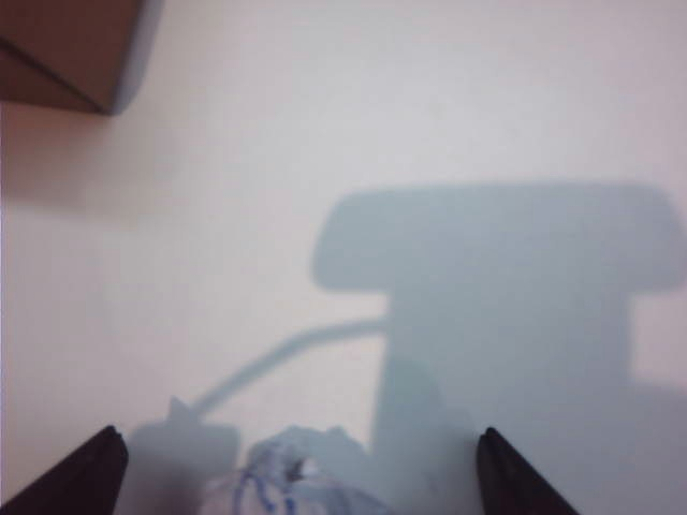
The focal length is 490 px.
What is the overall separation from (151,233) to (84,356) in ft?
0.122

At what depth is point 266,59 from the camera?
0.435ft

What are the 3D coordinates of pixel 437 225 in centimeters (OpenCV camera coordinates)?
(2.1, -0.7, 11.7)

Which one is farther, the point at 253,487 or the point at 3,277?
the point at 3,277

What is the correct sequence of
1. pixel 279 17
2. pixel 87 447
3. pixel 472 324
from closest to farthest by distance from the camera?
1. pixel 87 447
2. pixel 472 324
3. pixel 279 17

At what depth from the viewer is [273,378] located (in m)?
0.120

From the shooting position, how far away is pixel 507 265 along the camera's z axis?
11.3 centimetres

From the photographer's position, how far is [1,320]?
13.7cm

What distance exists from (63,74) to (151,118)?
24 millimetres

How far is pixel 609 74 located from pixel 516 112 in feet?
0.072

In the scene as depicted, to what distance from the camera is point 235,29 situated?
136 mm

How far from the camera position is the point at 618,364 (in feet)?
0.345

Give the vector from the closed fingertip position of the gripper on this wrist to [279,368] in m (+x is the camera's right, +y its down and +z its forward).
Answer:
(-0.008, -0.010, 0.024)

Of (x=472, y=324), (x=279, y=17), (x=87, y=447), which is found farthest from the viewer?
(x=279, y=17)

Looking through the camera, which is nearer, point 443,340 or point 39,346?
point 443,340

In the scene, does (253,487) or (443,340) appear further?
(443,340)

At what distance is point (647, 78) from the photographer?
112 millimetres

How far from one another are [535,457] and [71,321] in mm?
121

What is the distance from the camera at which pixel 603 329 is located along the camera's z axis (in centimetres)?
10.7

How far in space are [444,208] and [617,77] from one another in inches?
1.95

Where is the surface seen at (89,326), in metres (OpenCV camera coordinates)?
(-0.070, 0.019, 0.132)

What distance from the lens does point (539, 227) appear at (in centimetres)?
11.2

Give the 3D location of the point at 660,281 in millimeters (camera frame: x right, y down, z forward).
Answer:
(67, 6, 106)

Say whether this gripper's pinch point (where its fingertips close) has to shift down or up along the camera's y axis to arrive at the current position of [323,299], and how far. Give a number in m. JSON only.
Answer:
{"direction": "up", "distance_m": 0.026}

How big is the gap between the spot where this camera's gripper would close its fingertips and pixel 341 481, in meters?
0.024

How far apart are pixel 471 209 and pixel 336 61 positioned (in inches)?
2.08

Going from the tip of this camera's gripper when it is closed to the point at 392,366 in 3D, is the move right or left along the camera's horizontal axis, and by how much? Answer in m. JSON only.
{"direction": "right", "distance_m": 0.019}
